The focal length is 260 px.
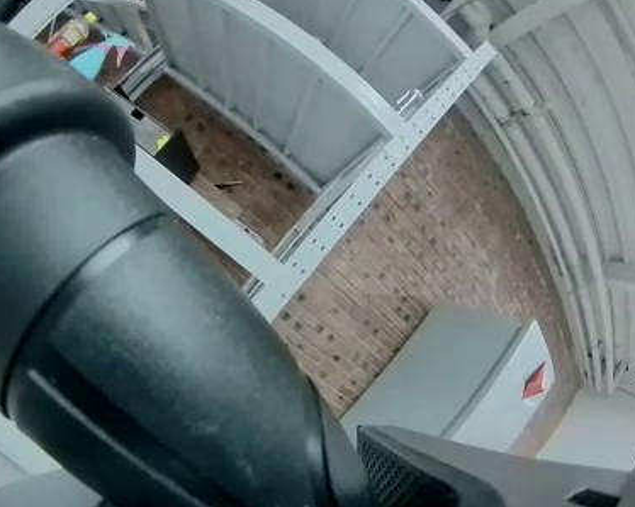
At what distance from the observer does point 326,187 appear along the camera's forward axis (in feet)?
3.54

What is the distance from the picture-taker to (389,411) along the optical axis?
1.02 meters

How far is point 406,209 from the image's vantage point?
1370mm

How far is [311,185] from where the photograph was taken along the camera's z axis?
3.642 feet

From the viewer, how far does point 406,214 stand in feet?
4.50

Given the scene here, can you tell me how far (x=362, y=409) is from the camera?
3.763ft

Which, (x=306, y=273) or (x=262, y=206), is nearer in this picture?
(x=306, y=273)

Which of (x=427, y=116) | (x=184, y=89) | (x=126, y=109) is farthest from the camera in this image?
(x=184, y=89)

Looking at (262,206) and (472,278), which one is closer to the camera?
(262,206)

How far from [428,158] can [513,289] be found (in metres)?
1.14

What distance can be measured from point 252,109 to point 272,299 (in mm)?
827

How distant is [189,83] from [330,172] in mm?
730

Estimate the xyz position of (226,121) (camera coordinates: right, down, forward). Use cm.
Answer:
(-40.1, -62.2, 111.0)

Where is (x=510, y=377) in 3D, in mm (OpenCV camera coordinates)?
(758, 440, 796)

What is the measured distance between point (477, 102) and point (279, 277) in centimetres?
159.4

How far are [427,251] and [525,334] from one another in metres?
0.69

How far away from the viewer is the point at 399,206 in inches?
53.46

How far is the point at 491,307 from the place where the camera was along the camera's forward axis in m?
1.58

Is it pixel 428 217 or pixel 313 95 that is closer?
pixel 313 95

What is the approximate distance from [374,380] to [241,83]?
153.1 cm

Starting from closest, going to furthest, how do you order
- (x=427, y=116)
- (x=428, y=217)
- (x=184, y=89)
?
(x=427, y=116), (x=184, y=89), (x=428, y=217)

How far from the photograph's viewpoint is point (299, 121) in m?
0.82

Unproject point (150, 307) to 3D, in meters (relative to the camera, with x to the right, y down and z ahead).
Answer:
(-0.040, 0.012, 0.053)
